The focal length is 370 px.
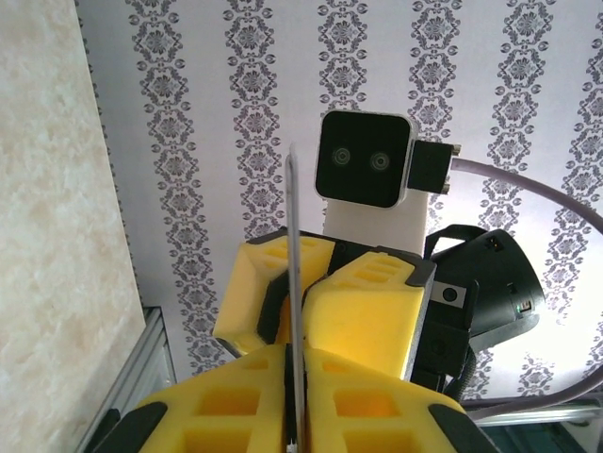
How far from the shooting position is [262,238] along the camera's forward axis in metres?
0.14

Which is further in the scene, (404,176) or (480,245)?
(480,245)

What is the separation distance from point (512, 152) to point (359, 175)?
55.2cm

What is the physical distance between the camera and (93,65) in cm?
53.7

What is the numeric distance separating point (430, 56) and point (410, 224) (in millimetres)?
471

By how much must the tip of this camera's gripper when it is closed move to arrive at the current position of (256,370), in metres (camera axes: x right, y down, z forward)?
(-0.009, -0.005, -0.017)

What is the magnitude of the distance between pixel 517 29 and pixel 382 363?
2.064 feet

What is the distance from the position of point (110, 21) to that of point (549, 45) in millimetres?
645

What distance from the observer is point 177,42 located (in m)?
0.53

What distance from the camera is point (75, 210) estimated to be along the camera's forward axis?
0.43m

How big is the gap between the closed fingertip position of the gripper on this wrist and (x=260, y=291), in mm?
23

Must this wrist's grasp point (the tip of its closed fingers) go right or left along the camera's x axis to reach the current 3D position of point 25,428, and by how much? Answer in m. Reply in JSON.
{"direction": "left", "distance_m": 0.242}

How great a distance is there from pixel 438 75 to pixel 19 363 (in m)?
0.63

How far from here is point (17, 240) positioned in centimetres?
33.1

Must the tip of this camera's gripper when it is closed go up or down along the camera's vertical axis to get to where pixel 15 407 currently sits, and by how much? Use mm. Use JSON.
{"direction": "down", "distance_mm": 120}

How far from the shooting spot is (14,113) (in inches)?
13.29

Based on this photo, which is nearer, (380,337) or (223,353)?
(380,337)

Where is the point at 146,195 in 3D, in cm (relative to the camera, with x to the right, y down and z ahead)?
(-24.5, -5.6, 60.9)

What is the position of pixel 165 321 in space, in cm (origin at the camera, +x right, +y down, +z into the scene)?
(-24.3, 17.1, 69.1)

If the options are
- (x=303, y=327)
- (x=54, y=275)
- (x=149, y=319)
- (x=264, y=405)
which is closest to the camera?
(x=264, y=405)

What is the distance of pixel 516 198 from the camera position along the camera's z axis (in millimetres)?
634

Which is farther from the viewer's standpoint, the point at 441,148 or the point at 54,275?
the point at 54,275

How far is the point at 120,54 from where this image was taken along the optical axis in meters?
0.54

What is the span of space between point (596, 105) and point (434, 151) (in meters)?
0.61

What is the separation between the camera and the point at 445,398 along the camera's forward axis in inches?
2.60

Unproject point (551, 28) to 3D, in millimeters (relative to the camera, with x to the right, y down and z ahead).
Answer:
(379, -296, 542)

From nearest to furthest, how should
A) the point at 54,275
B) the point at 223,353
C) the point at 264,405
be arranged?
the point at 264,405, the point at 54,275, the point at 223,353
